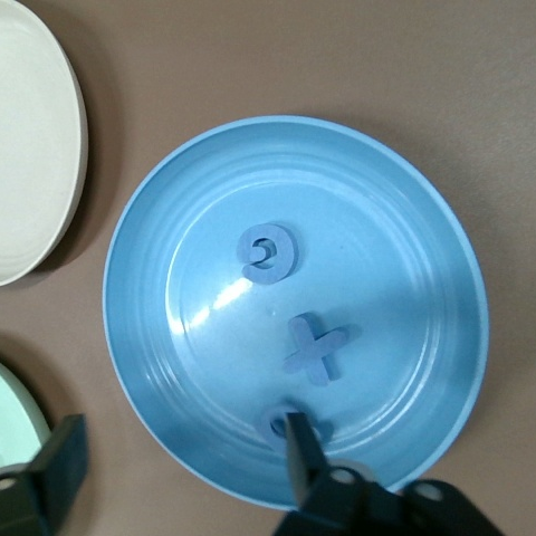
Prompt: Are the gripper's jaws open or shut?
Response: Open

Prompt: how much do we translate the arm in the plane normal to the approach direction to target the blue cross at 314,350
[m] Answer in JSON. Positive means left and up.
Response: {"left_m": -0.061, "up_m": 0.014}

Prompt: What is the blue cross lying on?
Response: Plate

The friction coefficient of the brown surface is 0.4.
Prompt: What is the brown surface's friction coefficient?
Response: 0.4

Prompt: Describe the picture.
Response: A blue plate holding small blue character-shaped pieces sits on a brown surface, with white and pale green round items at the left and black gripper jaws at the bottom.

Prompt: Starting from the current fingertip position, how should the arm move in the gripper frame to reach the round blue letter at 269,255? [m] Answer in JSON. Use signs: + is left and up and forward.
Response: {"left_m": -0.040, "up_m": 0.060, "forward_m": 0.069}

